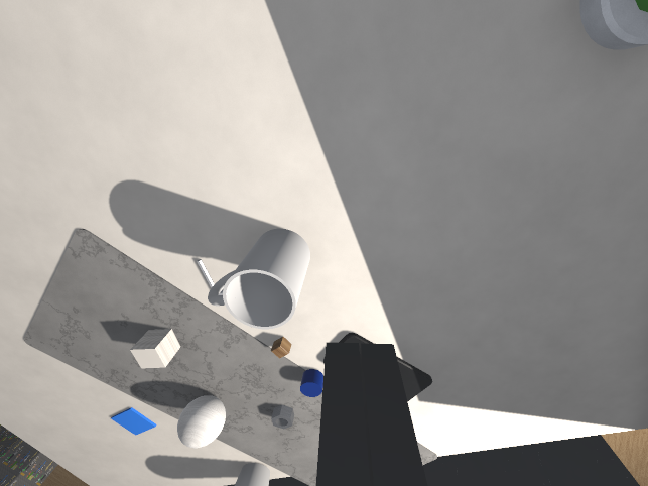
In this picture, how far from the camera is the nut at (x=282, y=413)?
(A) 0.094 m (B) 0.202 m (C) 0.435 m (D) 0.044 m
(C)
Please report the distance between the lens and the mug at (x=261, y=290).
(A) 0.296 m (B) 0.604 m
(A)
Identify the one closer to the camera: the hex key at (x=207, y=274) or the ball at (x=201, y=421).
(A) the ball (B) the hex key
(B)
